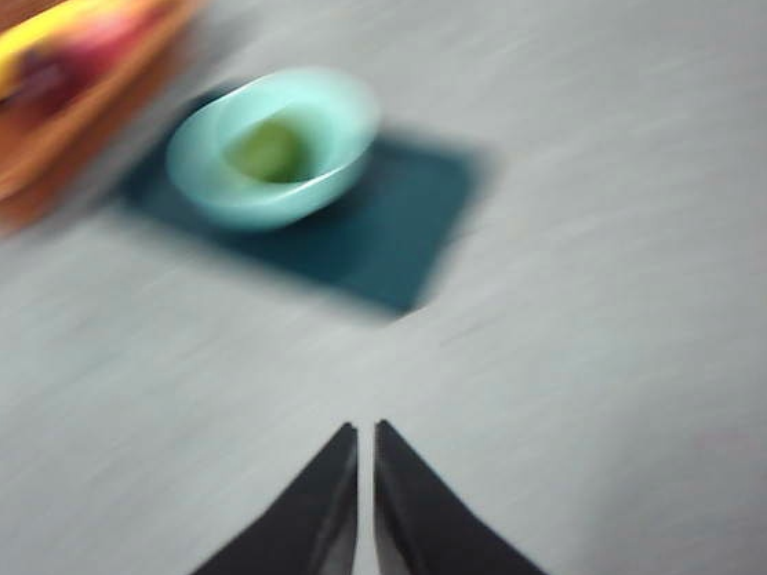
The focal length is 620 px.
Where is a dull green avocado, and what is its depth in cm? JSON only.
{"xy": [271, 153], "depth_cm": 42.8}
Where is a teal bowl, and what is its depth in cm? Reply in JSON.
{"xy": [341, 126], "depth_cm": 45.0}
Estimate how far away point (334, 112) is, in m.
0.453
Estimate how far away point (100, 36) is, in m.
0.513
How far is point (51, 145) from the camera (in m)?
0.435
